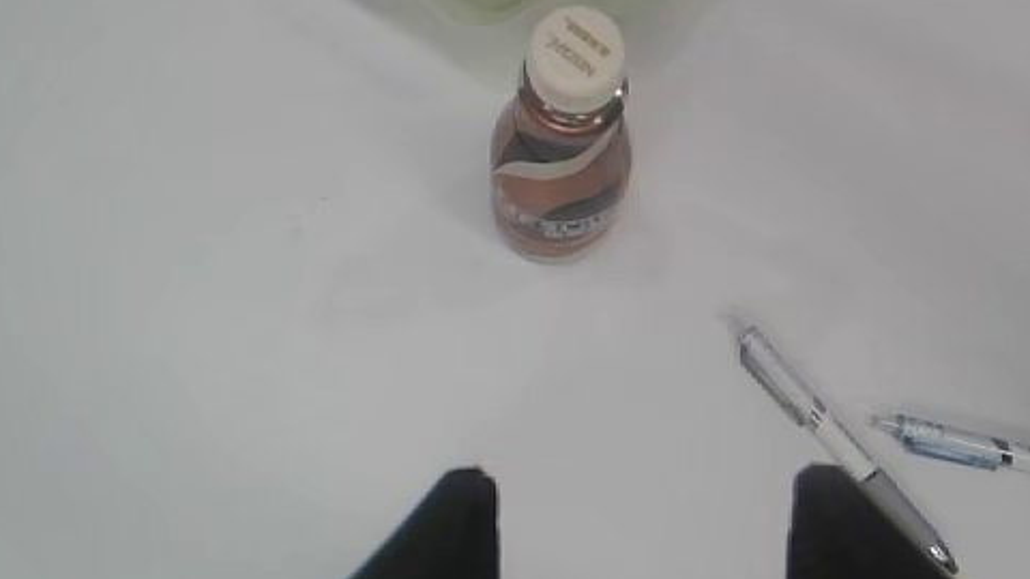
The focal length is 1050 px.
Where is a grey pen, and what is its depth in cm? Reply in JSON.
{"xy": [760, 354], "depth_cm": 47.8}
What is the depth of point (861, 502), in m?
0.108
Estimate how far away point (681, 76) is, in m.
0.516
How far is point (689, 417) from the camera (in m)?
0.473
